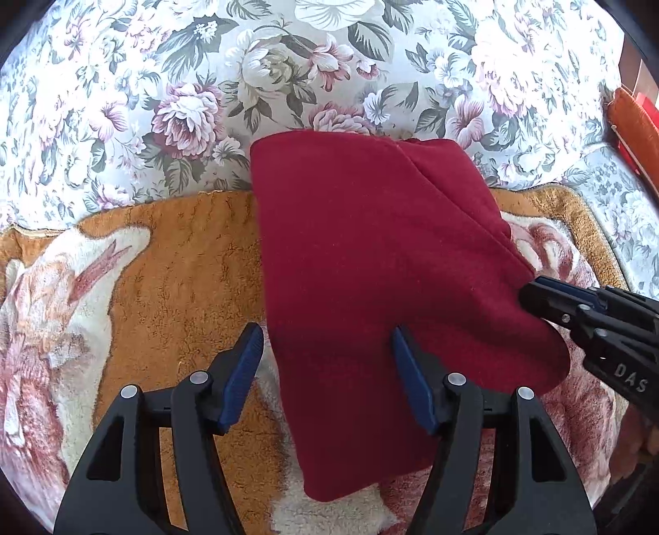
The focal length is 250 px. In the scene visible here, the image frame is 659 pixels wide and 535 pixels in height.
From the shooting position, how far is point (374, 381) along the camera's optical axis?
105 mm

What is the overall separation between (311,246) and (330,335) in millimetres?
49

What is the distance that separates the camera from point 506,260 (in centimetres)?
13.1

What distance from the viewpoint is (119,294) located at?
0.171m

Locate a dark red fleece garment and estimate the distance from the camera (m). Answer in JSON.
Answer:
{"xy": [379, 263], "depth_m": 0.128}

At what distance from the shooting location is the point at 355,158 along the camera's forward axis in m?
0.172

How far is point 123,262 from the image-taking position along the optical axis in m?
0.192

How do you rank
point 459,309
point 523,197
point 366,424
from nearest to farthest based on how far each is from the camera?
point 366,424 < point 459,309 < point 523,197

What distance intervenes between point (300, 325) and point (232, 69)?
0.233m

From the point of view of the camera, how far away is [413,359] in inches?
3.38

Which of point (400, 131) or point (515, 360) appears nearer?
point (515, 360)

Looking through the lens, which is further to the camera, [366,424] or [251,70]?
[251,70]

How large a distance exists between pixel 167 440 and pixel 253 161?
22.2cm

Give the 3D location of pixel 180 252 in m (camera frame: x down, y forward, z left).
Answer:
(-0.016, 0.203, 0.132)

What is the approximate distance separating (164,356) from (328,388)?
4.84 inches

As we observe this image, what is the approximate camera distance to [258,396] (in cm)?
13.5

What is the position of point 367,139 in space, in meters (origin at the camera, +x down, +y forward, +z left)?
(-0.104, 0.184, -0.033)

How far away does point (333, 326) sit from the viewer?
0.116 m
